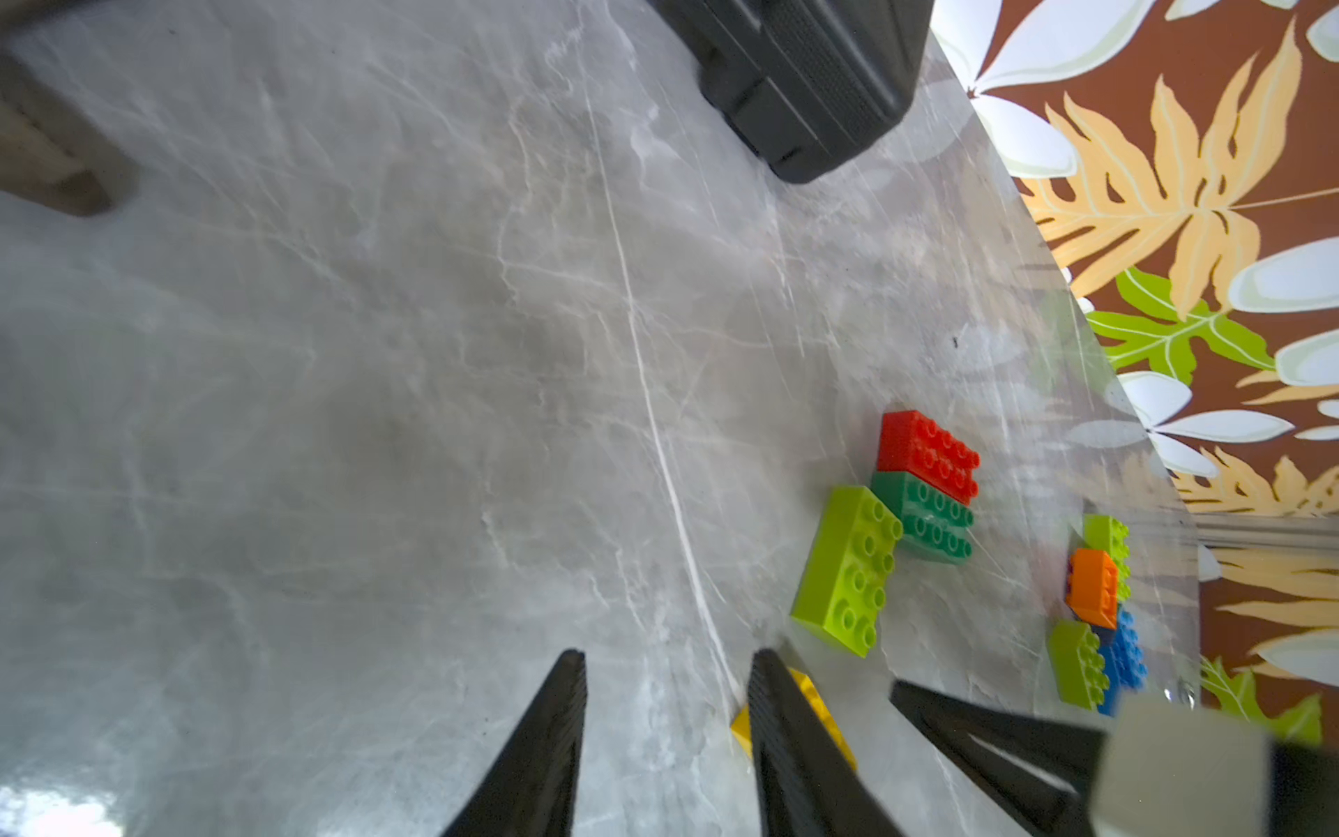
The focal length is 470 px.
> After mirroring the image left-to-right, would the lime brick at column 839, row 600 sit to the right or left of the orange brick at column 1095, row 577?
right
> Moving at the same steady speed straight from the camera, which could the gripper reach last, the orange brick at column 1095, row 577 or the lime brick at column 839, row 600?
the orange brick
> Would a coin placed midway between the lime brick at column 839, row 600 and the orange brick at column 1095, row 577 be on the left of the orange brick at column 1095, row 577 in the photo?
yes
